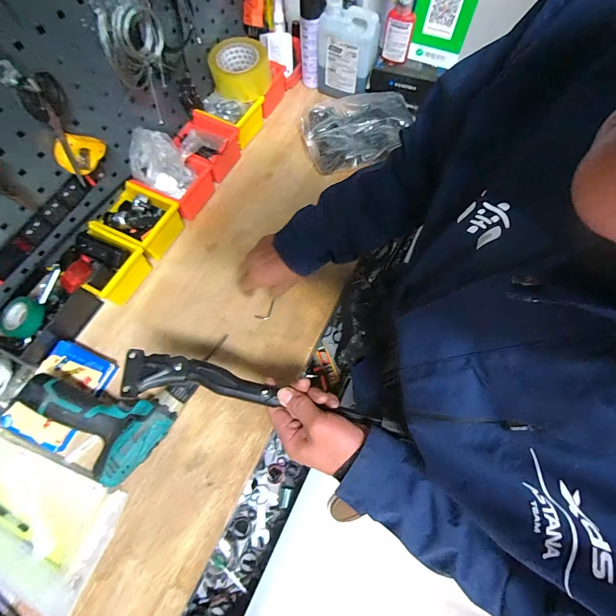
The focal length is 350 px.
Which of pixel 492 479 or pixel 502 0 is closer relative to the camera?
pixel 492 479

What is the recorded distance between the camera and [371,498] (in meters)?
0.345

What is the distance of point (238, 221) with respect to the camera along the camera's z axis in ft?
2.269

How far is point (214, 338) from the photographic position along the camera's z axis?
0.612 meters

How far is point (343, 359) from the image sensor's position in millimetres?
742

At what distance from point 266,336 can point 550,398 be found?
460 millimetres

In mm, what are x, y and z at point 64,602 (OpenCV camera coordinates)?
(-309, 375, 463)

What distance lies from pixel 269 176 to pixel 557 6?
0.585 meters

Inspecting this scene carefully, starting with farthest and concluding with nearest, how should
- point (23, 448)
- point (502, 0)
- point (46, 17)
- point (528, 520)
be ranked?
point (502, 0) > point (23, 448) > point (46, 17) > point (528, 520)

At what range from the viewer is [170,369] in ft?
1.419

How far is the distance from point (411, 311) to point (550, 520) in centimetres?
17.9

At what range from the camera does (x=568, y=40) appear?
20.8cm

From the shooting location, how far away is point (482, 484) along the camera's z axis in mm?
250

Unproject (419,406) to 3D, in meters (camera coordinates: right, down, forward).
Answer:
(0.098, 0.086, 0.303)

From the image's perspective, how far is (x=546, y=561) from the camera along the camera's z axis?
204 millimetres

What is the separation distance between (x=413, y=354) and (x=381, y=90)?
680mm

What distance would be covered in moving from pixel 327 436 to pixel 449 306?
0.188m

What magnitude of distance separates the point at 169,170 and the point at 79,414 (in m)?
0.435

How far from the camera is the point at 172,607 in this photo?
1.516 feet

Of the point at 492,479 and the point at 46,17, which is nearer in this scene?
the point at 492,479

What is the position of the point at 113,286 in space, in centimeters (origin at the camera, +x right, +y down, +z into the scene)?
(-32.2, -3.6, 58.5)

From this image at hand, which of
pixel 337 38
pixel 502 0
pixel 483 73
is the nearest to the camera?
pixel 483 73

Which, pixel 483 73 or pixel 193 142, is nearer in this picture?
pixel 483 73
